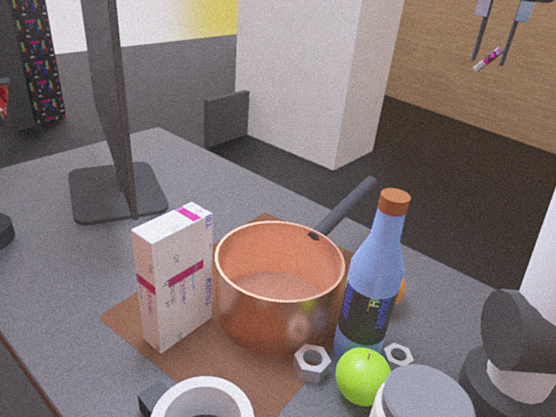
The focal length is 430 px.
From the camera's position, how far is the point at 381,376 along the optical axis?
18.67 inches

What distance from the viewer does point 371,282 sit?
1.561 ft

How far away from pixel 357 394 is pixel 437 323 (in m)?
0.21

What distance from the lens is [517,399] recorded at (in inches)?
18.98

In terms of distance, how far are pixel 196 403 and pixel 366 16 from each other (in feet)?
6.94

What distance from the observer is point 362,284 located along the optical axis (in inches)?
19.02

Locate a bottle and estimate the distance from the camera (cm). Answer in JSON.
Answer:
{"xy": [374, 279], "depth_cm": 47.4}

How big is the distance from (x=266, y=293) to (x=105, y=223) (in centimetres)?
33.2

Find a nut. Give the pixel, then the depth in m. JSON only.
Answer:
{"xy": [398, 353], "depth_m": 0.560}

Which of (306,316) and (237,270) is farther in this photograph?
(237,270)

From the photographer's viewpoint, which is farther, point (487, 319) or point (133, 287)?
point (133, 287)

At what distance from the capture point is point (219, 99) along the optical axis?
101.33 inches

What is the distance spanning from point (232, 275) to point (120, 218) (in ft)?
0.87

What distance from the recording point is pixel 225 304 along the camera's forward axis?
0.54 meters

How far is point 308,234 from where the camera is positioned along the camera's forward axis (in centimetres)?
63.4

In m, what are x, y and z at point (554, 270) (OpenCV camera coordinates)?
(0.263, 0.060, 0.420)

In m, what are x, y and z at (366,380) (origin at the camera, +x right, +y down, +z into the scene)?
(0.095, 0.185, 0.469)

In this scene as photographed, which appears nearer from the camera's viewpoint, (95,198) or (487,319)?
(487,319)

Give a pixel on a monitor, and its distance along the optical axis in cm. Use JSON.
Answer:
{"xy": [101, 181], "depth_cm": 87.1}

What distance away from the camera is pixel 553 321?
43.2 cm
